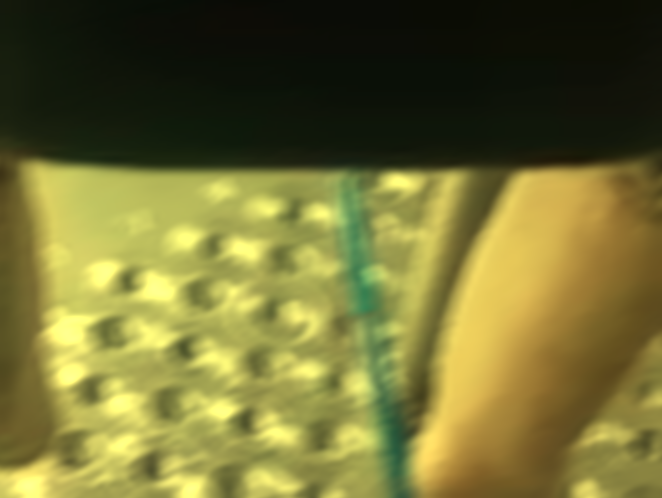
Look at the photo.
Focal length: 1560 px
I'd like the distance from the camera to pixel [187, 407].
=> 27.7 cm
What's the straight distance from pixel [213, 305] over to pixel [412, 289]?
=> 4.5 cm
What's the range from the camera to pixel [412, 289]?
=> 26.8 cm
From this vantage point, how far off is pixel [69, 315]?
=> 28.8 cm
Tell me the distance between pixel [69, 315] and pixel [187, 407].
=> 3.0 cm
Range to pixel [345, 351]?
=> 29.2 cm
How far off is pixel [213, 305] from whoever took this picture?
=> 29.5 cm
